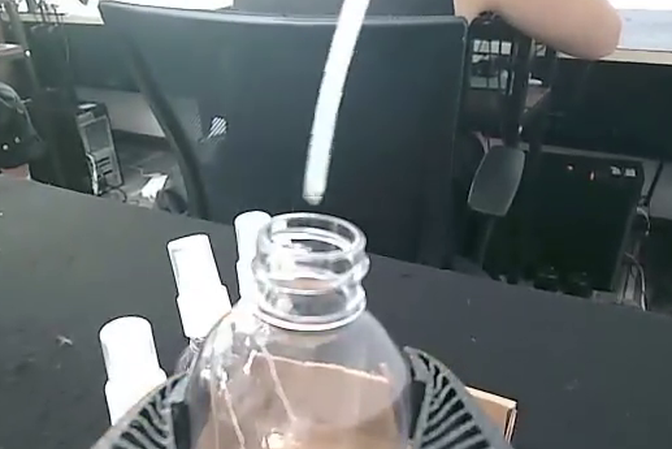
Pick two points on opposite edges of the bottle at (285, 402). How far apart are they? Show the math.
Actual span ~ 4.2 cm
Edges: (191, 402), (407, 402)
Apparent span = 407 - 191 = 216 px
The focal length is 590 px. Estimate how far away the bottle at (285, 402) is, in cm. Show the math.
Distance = focal length * actual span / apparent span = 590 * 4.2 / 216 = 11.5 cm
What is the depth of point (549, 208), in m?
1.693
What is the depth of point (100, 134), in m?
2.209
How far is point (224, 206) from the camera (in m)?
0.849
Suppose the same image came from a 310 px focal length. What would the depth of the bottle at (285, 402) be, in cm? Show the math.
Distance = focal length * actual span / apparent span = 310 * 4.2 / 216 = 6.0 cm
